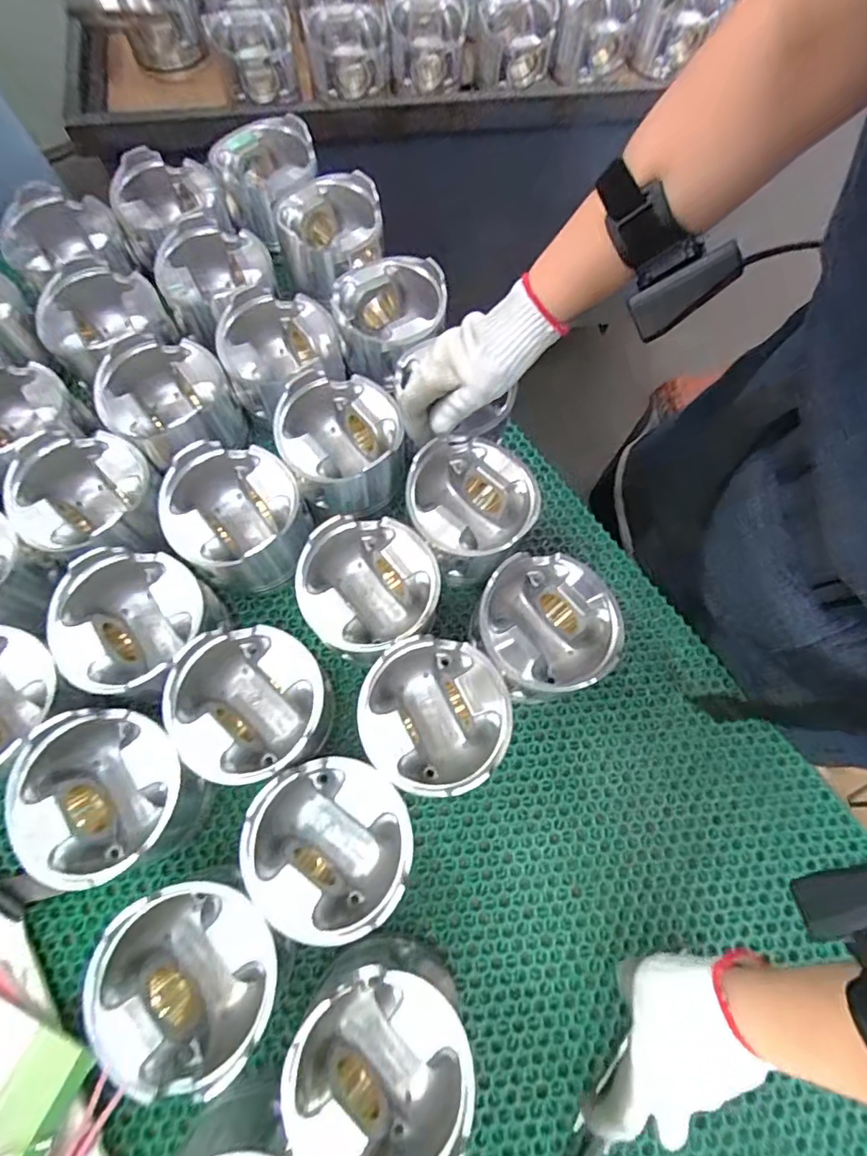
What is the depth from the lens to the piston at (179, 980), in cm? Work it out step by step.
Edge pixels: (196, 880), (196, 1101)
True size parallel to the image plane ≈ 15.0 cm
Apparent size = 1101 - 880 = 221 px
Focal length ≈ 530 px
Distance from the camera = focal length * true size / apparent size = 530 * 15.0 / 221 = 36.0 cm
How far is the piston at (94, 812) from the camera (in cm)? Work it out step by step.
Edge pixels: (3, 801), (210, 801)
True size parallel to the image plane ≈ 15.4 cm
Apparent size = 210 - 3 = 207 px
Distance from the camera = focal length * true size / apparent size = 530 * 15.4 / 207 = 39.4 cm
